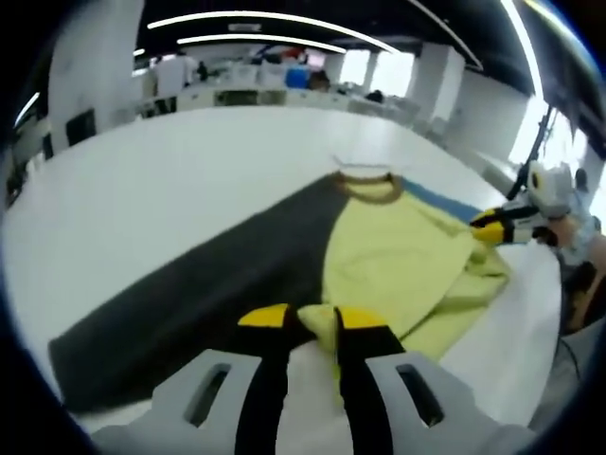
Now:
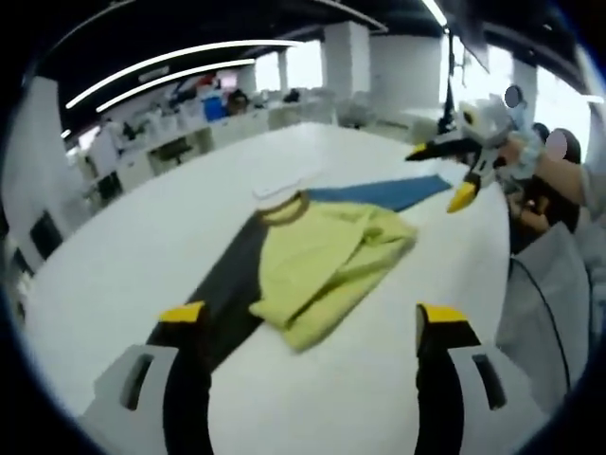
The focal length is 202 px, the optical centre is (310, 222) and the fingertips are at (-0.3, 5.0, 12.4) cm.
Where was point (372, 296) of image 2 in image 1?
[469, 336]
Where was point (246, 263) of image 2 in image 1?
[311, 230]
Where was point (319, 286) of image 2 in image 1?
[428, 309]
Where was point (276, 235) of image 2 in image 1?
[356, 212]
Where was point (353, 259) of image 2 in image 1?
[456, 283]
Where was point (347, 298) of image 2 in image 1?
[449, 331]
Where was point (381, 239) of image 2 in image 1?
[482, 269]
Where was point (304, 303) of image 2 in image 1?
[410, 325]
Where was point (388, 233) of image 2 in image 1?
[490, 265]
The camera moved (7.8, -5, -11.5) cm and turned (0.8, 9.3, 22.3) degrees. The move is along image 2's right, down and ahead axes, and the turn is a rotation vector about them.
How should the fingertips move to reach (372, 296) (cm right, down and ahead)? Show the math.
Same point in image 1: (469, 336)
Lens distortion: too large to triangulate
Depth ≈ 26.9 cm
Right of the camera ≈ 8.9 cm
Down from the camera ≈ 10.7 cm
From the fingertips = (right, down, depth) - fingertips = (8.9, 10.7, 26.9) - (-0.3, 5.0, 12.4) = (9.2, 5.7, 14.5) cm
Is that point where the fingertips would close? no
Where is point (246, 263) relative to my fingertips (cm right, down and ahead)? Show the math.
Same point in image 1: (311, 230)
Lens distortion: too large to triangulate
Depth ≈ 32.5 cm
Right of the camera ≈ -10.9 cm
Down from the camera ≈ 6.8 cm
From the fingertips = (right, down, depth) - fingertips = (-10.9, 6.8, 32.5) - (-0.3, 5.0, 12.4) = (-10.6, 1.8, 20.1) cm
Is that point where the fingertips would close? no
